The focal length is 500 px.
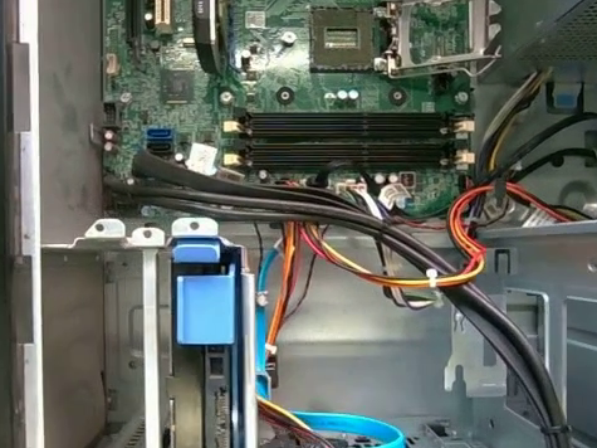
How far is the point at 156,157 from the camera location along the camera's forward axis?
0.891ft

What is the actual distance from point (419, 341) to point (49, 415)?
243mm

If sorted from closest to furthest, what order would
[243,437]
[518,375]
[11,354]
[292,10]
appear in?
[11,354]
[243,437]
[518,375]
[292,10]

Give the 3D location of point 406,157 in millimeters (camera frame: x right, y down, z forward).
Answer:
(70, -43, 335)

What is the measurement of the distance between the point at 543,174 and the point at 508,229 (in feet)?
0.326

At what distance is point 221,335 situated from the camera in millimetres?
187

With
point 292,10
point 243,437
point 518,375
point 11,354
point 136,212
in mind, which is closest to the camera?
point 11,354

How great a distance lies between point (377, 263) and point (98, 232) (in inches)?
8.46

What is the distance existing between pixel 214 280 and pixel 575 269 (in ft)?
0.546

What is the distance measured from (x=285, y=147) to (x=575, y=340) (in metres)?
0.196

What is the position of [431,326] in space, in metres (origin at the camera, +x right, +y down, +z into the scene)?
(0.094, 0.073, 0.355)

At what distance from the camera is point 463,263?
33.7cm

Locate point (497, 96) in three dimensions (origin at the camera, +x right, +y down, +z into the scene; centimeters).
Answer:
(13.7, -8.8, 36.0)

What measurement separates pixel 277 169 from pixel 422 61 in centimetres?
12.1

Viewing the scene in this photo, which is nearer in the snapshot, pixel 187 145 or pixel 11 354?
pixel 11 354

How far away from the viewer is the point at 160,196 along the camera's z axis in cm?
26.7

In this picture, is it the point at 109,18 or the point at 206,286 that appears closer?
the point at 206,286

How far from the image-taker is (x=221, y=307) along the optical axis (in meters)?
0.188

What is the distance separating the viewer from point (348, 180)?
12.74 inches

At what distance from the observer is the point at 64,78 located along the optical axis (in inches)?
10.52

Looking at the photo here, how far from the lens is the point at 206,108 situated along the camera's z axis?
33.2 cm

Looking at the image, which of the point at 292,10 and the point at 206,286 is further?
the point at 292,10

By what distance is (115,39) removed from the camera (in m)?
0.330
